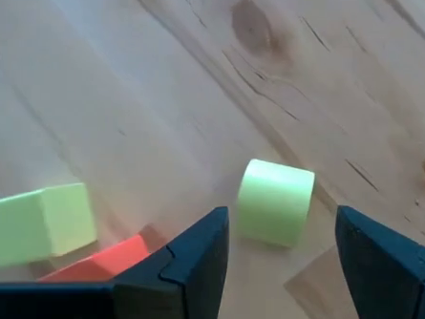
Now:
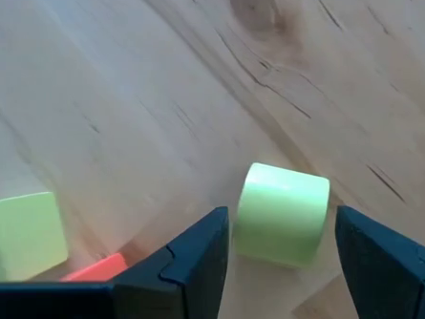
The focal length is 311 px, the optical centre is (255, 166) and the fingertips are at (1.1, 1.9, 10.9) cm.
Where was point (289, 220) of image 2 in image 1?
[280, 205]
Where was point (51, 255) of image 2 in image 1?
[81, 236]
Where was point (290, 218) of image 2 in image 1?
[281, 204]
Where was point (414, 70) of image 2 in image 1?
[387, 82]
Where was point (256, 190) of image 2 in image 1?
[253, 182]
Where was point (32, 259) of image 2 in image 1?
[67, 239]
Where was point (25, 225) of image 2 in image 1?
[62, 210]
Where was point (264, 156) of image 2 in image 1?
[260, 153]
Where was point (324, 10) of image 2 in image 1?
[312, 32]
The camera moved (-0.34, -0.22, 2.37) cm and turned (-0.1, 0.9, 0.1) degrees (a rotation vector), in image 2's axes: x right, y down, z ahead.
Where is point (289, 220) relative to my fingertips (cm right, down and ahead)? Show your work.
Same point in image 1: (280, 205)
Lens distortion: small
With the camera's turn undone = (280, 205) rotated by (0.1, -0.9, -0.1) degrees = (275, 204)
Disparity in y = 204 - 220 = -16 px
Pixels from centre = 204 - 166 = 38 px
Depth = (focal length * move down - pixels from centre * move ahead) / disparity = (311 * (-0.22) - 38 * 2.37) / (-16) = (-68.42 - 90.06) / (-16) = -158.48 / (-16) = 9.9 cm
Right of the camera = (x - centre x) * depth / focal length = (289 - 255) * 9.9 / 311 = 1.1 cm
Down from the camera = (y - centre y) * depth / focal length = (220 - 166) * 9.9 / 311 = 1.7 cm
From the fingertips = (right, down, depth) - fingertips = (1.1, 1.7, 9.9) - (1.1, 1.9, 10.9) = (0.0, -0.2, -1.0) cm
Between the fingers? yes
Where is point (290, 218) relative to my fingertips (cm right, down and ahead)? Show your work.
Same point in image 1: (281, 204)
Lens distortion: small
With the camera's turn undone = (281, 204) rotated by (0.1, -0.9, -0.1) degrees = (276, 203)
Disparity in y = 203 - 218 = -15 px
Pixels from centre = 203 - 166 = 37 px
Depth = (focal length * move down - pixels from centre * move ahead) / disparity = (311 * (-0.22) - 37 * 2.37) / (-15) = (-68.42 - 87.69) / (-15) = -156.11 / (-15) = 10.4 cm
Right of the camera = (x - centre x) * depth / focal length = (290 - 255) * 10.4 / 311 = 1.2 cm
Down from the camera = (y - centre y) * depth / focal length = (218 - 166) * 10.4 / 311 = 1.7 cm
From the fingertips = (right, down, depth) - fingertips = (1.2, 1.7, 10.4) - (1.1, 1.9, 10.9) = (0.1, -0.2, -0.5) cm
Between the fingers? yes
